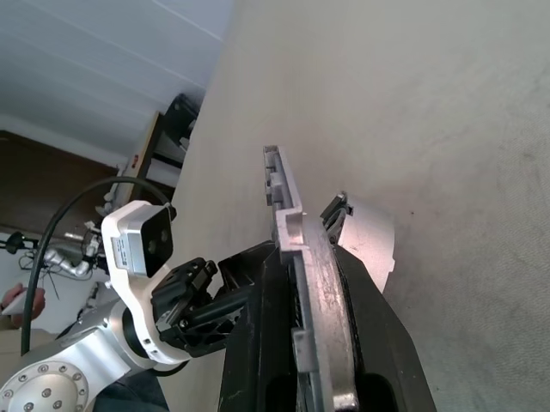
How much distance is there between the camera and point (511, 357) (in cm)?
9.9

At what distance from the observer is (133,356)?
0.767 ft

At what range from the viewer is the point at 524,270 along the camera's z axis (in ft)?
0.341

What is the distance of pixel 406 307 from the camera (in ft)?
0.449

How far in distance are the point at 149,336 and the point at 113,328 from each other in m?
0.038

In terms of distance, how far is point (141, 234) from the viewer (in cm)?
20.5

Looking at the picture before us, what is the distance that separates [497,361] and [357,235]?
0.185ft

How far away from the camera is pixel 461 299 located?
11.8 centimetres

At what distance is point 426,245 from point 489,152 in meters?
0.042

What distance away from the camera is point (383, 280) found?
10.4 cm

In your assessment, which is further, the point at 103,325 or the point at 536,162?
the point at 103,325

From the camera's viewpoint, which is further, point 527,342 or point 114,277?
point 114,277

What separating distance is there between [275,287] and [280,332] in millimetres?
12

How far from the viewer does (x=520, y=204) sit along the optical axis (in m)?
0.111

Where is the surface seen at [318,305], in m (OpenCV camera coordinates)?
(0.009, 0.020, 0.065)

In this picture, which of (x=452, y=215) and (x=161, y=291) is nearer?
(x=452, y=215)

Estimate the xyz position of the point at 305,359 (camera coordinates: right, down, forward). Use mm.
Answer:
(6, 28, 61)

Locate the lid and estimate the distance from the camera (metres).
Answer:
(288,202), 0.089 metres
